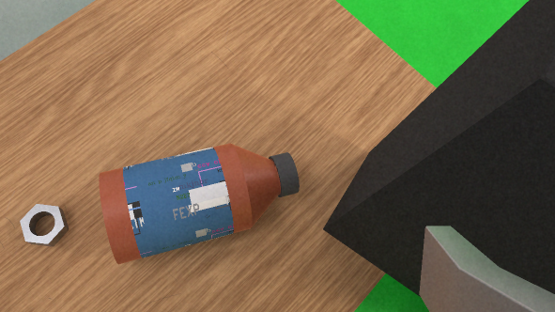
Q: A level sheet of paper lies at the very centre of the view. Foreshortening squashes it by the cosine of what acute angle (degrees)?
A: about 21°
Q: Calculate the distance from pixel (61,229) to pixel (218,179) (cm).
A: about 11.7 cm
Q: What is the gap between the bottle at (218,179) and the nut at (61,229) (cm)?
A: about 3.2 cm
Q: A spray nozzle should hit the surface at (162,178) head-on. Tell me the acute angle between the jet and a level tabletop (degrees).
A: about 71°
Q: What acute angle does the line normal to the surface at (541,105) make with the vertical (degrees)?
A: about 90°
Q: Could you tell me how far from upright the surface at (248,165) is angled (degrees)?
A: about 54°
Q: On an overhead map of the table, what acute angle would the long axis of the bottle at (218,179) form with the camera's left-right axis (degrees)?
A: about 17°
